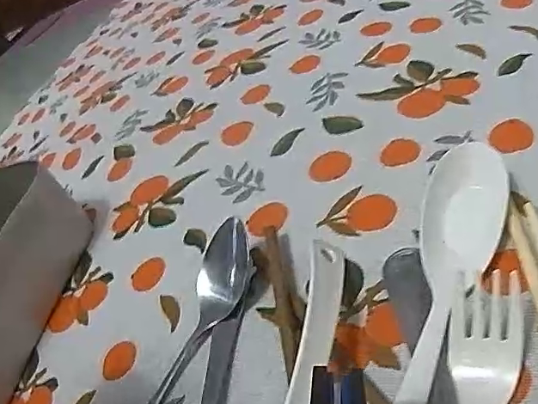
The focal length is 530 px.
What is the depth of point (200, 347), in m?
0.216
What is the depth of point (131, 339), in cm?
23.3
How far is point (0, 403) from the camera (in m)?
0.232
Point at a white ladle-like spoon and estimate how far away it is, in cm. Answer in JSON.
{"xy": [466, 192], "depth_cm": 21.0}
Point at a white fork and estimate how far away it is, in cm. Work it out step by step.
Pixel: (486, 325)
Edge pixels: (449, 369), (521, 369)
Size in pixels = 521 - 449 = 72 px
Actual size ≈ 2.3 cm
Distance = focal length × actual size / size in pixels = 530 × 2.3 / 72 = 16.9 cm
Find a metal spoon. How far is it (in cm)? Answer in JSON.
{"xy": [228, 270], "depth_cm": 22.0}
